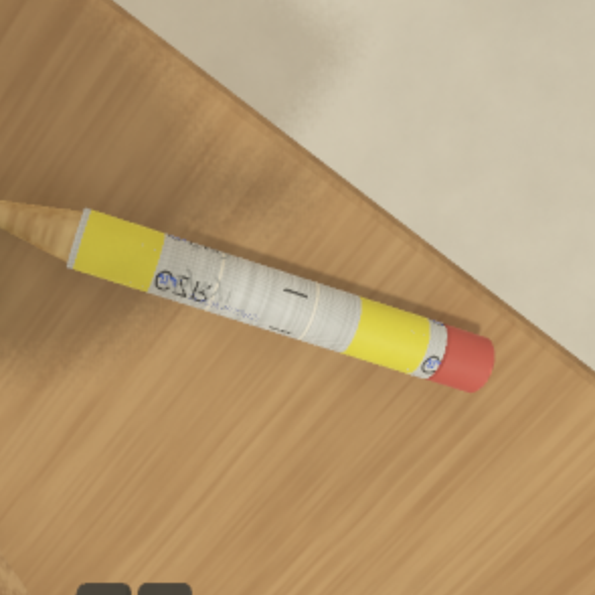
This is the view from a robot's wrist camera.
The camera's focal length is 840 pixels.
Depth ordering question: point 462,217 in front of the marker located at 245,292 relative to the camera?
No
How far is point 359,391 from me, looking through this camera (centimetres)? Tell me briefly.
Roughly 23.4 cm.
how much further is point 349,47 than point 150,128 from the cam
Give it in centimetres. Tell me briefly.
Estimated 71.6 cm.
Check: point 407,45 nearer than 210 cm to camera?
Yes
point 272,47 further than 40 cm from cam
Yes
